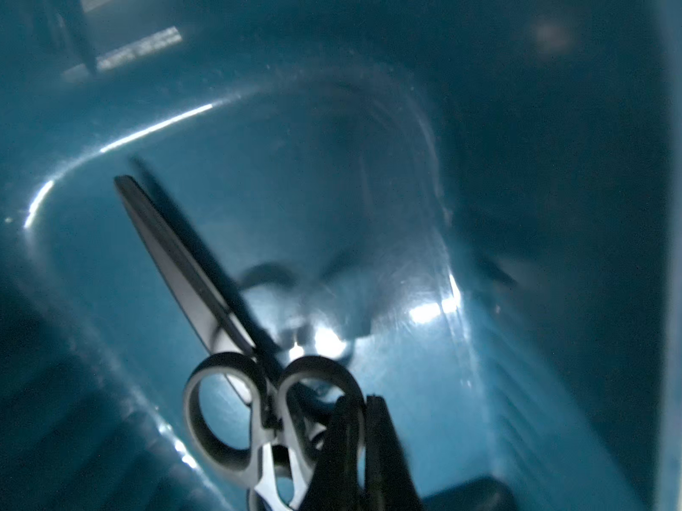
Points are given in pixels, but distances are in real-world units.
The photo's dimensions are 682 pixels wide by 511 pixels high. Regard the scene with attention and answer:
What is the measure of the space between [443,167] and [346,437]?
80 millimetres

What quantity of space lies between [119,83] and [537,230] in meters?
0.12

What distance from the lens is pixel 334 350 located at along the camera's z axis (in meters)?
0.12

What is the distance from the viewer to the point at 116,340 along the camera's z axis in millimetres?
110

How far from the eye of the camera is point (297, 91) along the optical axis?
3.33 inches

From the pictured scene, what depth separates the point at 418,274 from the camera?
10.5 cm

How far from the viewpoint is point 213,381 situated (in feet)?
0.38

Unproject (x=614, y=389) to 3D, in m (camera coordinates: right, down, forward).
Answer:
(0.059, 0.027, 0.059)

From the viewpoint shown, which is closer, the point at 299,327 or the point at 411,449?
the point at 299,327

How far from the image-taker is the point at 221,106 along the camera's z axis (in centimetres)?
8.6

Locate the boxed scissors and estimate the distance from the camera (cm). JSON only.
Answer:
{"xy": [185, 265], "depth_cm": 9.6}

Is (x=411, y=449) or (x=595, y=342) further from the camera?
(x=411, y=449)

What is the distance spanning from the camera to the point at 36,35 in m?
0.08

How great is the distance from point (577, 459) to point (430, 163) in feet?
0.31

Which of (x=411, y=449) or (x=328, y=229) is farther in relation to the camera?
(x=411, y=449)

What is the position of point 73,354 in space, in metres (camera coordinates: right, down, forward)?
(-0.090, 0.031, 0.102)

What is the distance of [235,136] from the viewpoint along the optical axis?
88 mm

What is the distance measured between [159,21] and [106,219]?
0.06 meters
